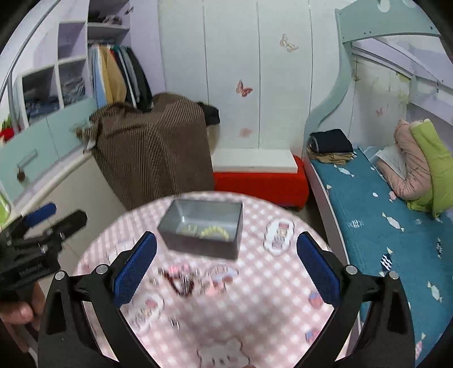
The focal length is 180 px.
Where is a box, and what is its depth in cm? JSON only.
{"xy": [202, 228], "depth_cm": 36.3}
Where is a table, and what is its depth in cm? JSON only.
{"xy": [255, 306], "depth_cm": 22.3}
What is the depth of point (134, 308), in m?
0.215
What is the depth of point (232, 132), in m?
1.374
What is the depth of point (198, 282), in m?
0.266
